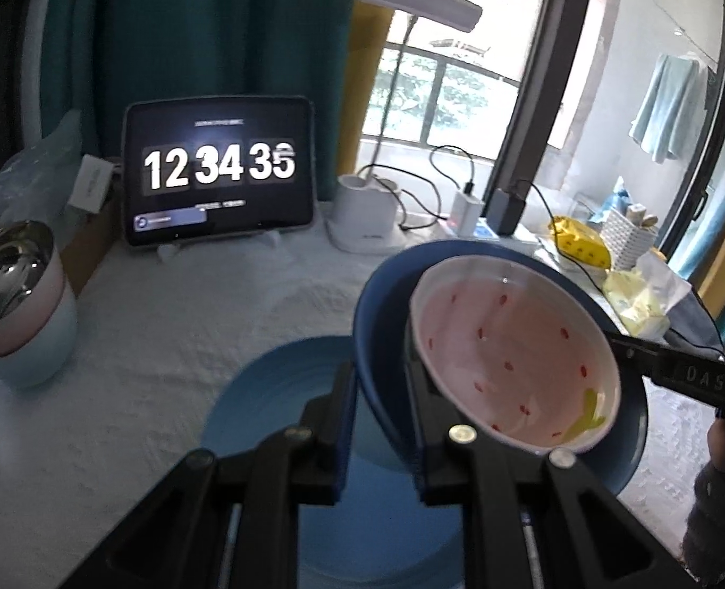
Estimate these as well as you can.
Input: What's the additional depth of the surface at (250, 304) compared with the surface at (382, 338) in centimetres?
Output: Depth difference is 16.4 cm.
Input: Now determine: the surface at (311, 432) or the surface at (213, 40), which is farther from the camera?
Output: The surface at (213, 40), it's more distant.
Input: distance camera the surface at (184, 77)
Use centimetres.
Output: Its depth is about 30.3 cm.
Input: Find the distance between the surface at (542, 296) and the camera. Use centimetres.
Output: Its depth is about 17.9 cm.
